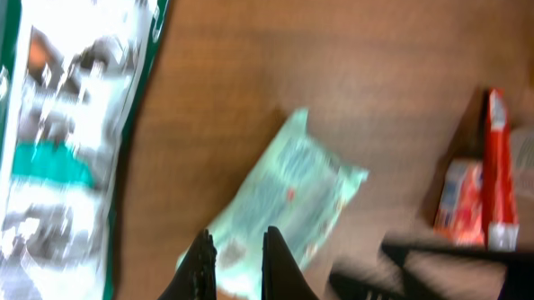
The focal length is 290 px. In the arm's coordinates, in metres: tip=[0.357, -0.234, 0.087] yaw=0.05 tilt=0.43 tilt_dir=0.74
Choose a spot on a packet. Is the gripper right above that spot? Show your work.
Packet: at (298, 187)
Going straight down, the gripper lands at: (193, 166)
Offset right in the image ≈ 0.062 m
Offset up in the image ≈ -0.012 m
Image right, in the arm's axes = (cos(yaw), sin(yaw)) = (cos(0.05), sin(0.05)) = (0.999, 0.050)
Image up, in the arm's axes = (-sin(yaw), cos(yaw)) = (-0.050, 0.999)
Move = offset right · image right + offset up · image up = 0.062 · (0.999, 0.050) + (-0.012) · (-0.050, 0.999) = (0.063, -0.009) m
New position = tip + move = (0.357, -0.234) + (0.063, -0.009) = (0.420, -0.243) m
Length of the move = √(0.063² + (-0.009)²) = 0.064 m
Lined up (within 0.02 m)? 0.064 ≥ 0.02, so no
